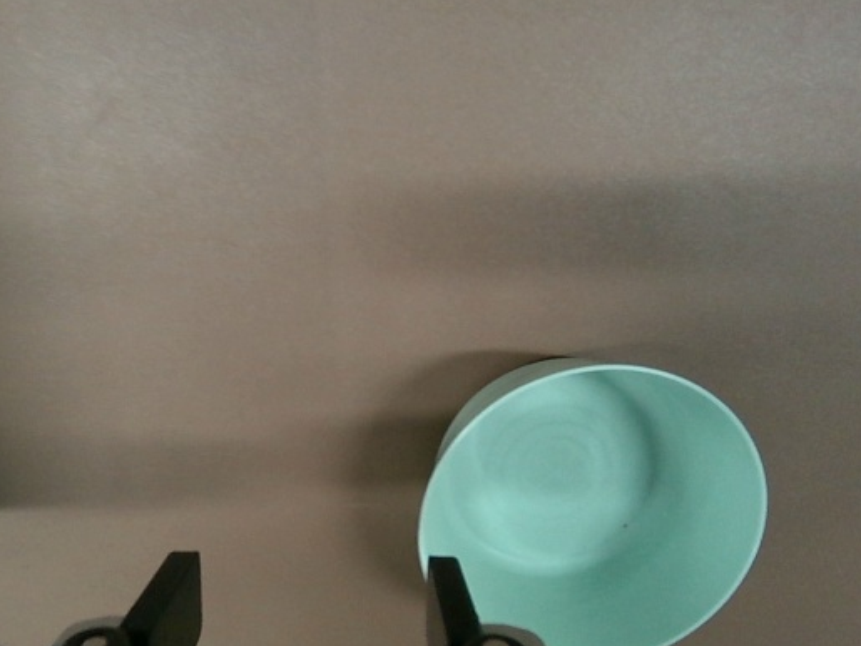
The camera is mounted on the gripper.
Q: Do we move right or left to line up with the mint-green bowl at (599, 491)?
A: right
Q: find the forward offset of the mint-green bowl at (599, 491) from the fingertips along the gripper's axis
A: 0.106 metres
